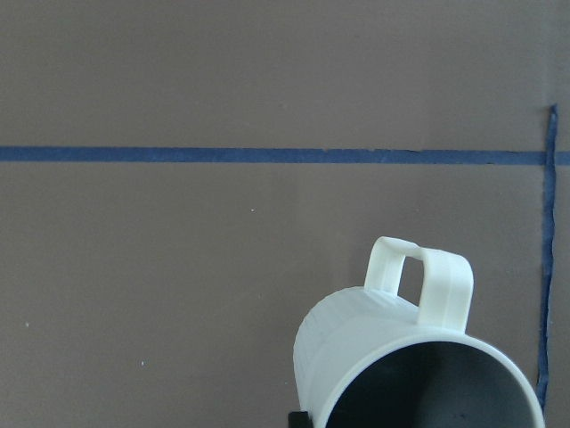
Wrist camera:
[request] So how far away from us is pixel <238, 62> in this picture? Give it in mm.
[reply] 274 millimetres
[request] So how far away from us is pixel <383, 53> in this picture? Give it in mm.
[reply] 283 millimetres
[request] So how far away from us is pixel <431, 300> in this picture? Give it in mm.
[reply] 177 millimetres
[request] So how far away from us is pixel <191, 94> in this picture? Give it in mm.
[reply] 272 millimetres
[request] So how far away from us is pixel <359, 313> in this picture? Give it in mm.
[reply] 203 millimetres
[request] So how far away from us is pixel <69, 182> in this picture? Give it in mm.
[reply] 268 millimetres
